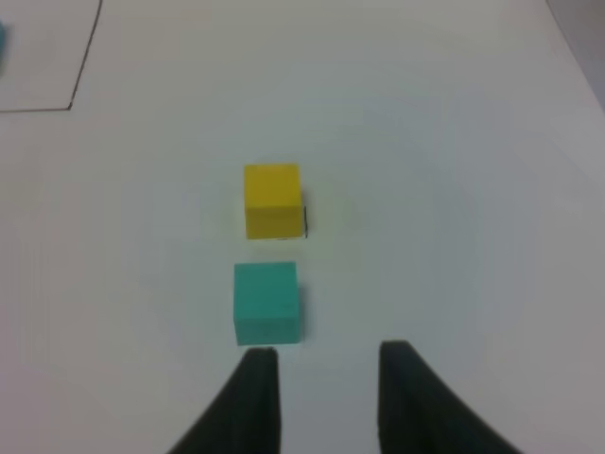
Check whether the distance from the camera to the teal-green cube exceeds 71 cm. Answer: No
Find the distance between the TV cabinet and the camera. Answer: I can't spot any TV cabinet.
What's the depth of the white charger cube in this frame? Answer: I can't see the white charger cube here.
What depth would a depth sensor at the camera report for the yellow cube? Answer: 40.4 cm
